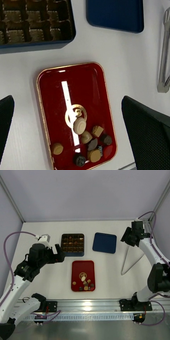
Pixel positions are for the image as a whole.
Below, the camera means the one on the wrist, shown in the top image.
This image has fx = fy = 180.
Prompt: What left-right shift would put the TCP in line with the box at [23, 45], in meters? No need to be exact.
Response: 0.08 meters to the left

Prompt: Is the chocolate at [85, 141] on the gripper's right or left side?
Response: Right

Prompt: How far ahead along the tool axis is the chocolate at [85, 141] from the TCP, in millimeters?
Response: 66 millimeters

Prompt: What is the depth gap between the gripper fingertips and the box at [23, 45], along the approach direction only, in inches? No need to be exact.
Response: 7 inches

